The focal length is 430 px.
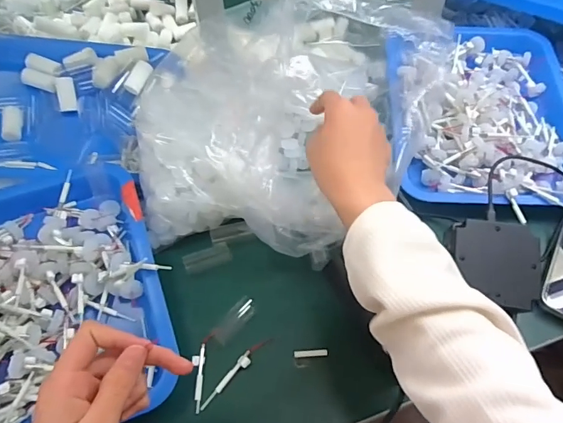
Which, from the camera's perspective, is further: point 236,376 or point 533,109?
point 533,109

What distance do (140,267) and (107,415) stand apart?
0.16m

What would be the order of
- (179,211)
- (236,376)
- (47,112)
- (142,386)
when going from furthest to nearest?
(47,112), (179,211), (236,376), (142,386)

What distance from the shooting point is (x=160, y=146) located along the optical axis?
0.45 metres

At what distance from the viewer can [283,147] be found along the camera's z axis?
517mm

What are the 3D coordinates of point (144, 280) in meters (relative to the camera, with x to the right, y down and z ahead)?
(-0.131, 0.067, 0.407)

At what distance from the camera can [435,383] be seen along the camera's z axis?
248 millimetres

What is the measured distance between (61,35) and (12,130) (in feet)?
0.76

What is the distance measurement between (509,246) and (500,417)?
209 millimetres

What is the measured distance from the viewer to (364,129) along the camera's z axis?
360mm

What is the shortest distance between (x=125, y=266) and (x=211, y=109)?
0.20 metres

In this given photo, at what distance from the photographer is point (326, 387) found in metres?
0.38

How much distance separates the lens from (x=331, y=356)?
0.39 meters

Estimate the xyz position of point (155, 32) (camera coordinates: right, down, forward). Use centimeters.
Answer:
(-20.1, -28.4, 68.4)

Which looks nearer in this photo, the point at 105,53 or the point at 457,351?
the point at 457,351

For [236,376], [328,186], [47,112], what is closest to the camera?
[328,186]

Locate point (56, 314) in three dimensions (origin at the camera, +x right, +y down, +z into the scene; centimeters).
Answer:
(-20.6, 9.4, 38.7)

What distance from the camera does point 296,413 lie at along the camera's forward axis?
1.239ft

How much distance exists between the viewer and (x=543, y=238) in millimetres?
467

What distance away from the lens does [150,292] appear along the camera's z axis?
1.323 feet

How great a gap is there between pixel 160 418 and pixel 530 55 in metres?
0.63

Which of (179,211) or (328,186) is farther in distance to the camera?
(179,211)

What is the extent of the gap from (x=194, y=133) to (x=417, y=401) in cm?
32.8
